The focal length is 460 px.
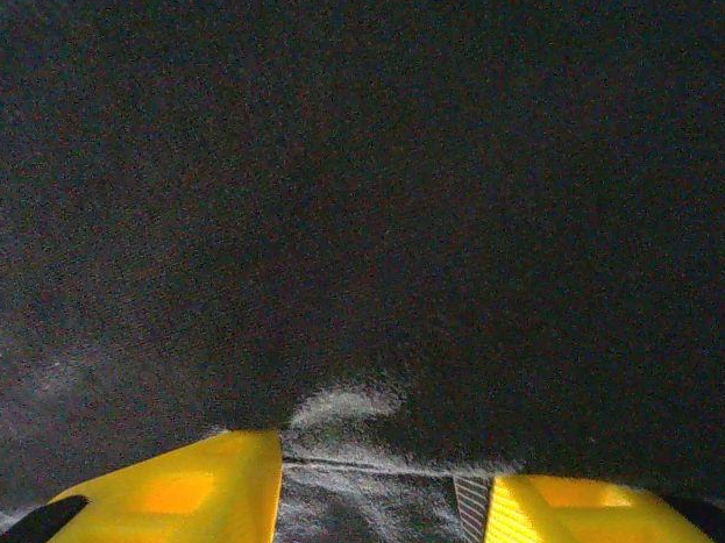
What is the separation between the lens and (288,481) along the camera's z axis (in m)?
0.110

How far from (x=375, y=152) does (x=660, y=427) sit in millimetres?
59

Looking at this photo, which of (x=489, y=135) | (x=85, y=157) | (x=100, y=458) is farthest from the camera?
(x=100, y=458)

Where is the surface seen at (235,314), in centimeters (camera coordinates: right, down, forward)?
(-2.4, 0.8, 8.5)

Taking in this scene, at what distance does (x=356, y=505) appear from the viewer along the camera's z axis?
0.107m

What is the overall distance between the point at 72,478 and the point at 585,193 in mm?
146

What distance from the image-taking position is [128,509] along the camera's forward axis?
0.201 feet

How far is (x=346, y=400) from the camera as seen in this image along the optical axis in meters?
0.085

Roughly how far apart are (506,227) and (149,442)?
98 millimetres

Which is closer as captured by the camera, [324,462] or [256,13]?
[256,13]

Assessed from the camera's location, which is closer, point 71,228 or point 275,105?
point 275,105

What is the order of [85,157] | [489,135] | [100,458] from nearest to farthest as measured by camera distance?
[489,135] < [85,157] < [100,458]

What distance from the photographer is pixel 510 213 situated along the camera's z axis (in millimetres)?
62

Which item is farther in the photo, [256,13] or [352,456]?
[352,456]

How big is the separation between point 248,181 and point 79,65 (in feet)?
0.103

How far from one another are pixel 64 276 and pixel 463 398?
8.4cm

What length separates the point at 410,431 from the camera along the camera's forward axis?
83 millimetres

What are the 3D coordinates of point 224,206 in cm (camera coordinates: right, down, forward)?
(-2.3, -1.1, 7.5)

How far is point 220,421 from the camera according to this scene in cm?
9.8

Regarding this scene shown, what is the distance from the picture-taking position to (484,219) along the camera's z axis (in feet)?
0.207

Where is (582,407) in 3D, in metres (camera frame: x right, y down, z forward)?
(0.035, 0.021, 0.072)

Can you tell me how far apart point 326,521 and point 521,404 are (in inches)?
2.71

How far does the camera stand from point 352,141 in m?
0.063
